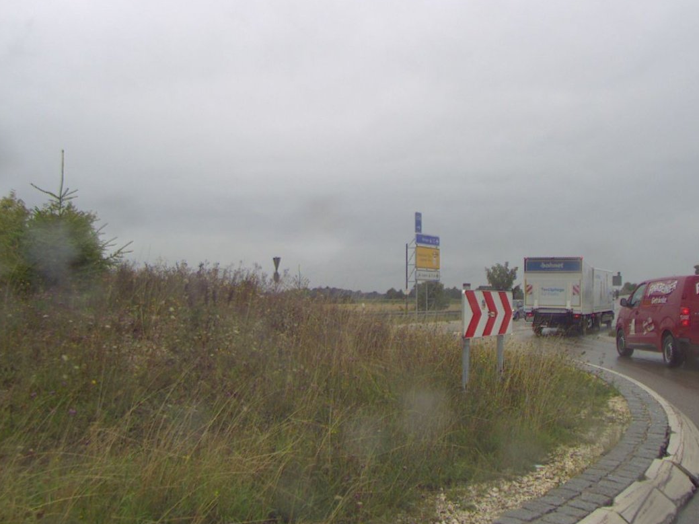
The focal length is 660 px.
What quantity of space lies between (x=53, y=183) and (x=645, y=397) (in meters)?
7.43

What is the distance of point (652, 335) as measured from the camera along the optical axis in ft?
49.6

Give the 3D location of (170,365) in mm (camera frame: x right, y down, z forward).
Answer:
(-1666, 924, 6033)

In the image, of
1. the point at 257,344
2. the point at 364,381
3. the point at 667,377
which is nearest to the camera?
the point at 257,344

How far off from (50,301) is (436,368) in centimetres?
442

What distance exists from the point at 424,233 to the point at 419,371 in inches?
978

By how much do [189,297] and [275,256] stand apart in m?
28.2

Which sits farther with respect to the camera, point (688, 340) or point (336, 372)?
point (688, 340)

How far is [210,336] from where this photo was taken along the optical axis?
7042mm

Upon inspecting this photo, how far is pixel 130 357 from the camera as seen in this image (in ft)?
20.0

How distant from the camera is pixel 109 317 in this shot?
6.88 meters

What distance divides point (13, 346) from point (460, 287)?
4505 mm

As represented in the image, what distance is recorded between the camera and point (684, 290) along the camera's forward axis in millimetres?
13736

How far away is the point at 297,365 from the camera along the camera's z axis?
22.3 ft

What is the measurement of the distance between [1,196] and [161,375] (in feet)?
29.9

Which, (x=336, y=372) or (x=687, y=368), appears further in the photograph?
(x=687, y=368)

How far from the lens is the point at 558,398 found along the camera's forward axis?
23.1 ft

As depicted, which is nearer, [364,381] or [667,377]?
[364,381]

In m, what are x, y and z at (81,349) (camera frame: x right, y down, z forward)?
(-2.34, 0.73, 5.61)

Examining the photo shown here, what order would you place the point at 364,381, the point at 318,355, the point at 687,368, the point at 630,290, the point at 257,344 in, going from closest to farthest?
the point at 257,344 < the point at 364,381 < the point at 318,355 < the point at 687,368 < the point at 630,290

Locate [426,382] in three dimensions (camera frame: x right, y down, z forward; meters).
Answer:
(0.87, 1.33, 7.65)

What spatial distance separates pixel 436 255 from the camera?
32.8 m

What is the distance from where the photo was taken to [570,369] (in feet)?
31.1
